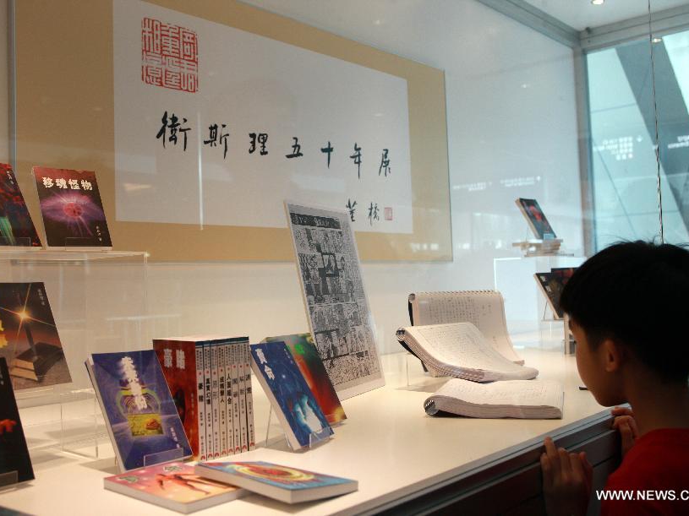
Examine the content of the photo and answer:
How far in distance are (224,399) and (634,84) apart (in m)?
3.30

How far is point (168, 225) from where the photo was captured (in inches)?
91.4

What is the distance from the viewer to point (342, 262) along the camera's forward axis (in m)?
2.08

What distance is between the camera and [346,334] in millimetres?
1982

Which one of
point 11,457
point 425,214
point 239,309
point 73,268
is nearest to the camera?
point 11,457

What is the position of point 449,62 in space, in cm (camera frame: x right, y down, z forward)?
(55, -102, 363)

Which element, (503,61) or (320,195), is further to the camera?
(503,61)

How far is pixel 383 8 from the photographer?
3250 mm

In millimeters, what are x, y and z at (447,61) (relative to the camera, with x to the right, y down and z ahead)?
(535, -1022, 3618)

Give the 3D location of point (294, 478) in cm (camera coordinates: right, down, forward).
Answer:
(-8, 34, 109)

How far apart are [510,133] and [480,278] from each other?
850 millimetres

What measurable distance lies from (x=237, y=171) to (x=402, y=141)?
1.04 metres

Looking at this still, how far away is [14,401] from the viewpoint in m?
1.21

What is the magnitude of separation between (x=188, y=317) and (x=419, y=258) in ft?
4.42

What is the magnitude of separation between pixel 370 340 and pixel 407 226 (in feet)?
4.21

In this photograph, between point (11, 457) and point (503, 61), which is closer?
point (11, 457)

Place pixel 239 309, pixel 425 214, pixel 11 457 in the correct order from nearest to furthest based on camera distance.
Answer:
pixel 11 457 → pixel 239 309 → pixel 425 214

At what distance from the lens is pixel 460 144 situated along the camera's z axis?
366 cm

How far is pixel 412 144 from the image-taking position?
3365mm

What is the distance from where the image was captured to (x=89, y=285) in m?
1.77

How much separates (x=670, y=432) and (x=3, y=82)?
1864 mm

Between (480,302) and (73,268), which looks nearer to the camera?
(73,268)

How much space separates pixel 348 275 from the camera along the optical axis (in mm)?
2084
